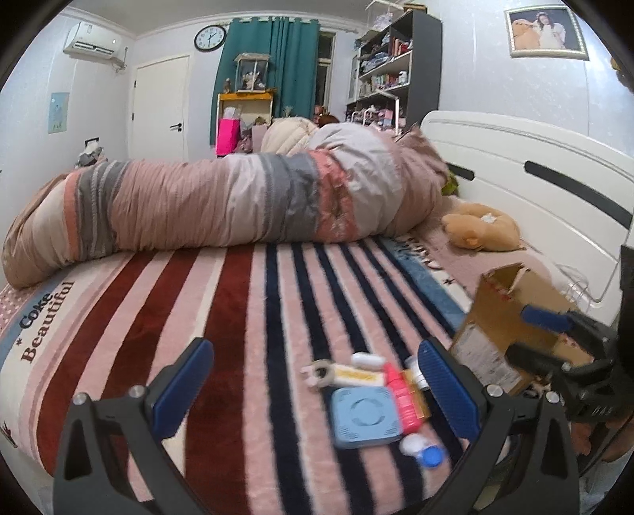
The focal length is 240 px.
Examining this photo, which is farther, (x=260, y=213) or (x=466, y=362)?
(x=260, y=213)

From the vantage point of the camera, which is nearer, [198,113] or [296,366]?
[296,366]

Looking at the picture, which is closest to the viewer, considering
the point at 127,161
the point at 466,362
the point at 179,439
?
the point at 179,439

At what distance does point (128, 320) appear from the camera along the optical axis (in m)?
0.351

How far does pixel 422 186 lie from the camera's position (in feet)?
2.223

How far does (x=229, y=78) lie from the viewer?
2004 mm

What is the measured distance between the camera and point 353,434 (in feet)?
0.751

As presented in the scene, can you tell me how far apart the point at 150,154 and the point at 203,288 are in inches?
122.18

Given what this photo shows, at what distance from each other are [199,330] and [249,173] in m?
0.415

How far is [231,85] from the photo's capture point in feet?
6.754

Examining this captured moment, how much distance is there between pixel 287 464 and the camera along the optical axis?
0.684 ft

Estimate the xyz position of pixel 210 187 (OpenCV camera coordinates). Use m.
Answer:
(-0.261, -0.200, 0.535)

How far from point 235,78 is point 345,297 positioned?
2.850m

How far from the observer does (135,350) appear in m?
0.302

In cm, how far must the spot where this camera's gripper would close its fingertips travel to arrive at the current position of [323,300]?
36.7

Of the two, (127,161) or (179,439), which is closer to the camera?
(179,439)

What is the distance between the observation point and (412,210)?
721 millimetres

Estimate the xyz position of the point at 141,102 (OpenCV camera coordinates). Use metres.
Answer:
(-2.255, -2.147, 1.957)

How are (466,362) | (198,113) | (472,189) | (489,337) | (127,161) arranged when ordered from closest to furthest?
(489,337)
(466,362)
(127,161)
(472,189)
(198,113)

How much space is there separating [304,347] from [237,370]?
114mm

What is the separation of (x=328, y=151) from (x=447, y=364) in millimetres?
721

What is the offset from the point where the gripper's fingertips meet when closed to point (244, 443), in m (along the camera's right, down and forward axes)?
(-0.084, 0.172, 0.092)

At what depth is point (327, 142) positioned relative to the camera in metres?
0.709

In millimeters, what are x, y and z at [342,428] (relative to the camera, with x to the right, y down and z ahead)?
(30, 185, 236)

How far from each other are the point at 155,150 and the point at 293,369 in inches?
131.63

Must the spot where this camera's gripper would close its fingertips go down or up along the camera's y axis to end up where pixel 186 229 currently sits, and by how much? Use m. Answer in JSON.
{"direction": "up", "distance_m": 0.132}

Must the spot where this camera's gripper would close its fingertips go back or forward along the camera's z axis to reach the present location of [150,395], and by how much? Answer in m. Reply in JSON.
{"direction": "back", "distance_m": 0.070}
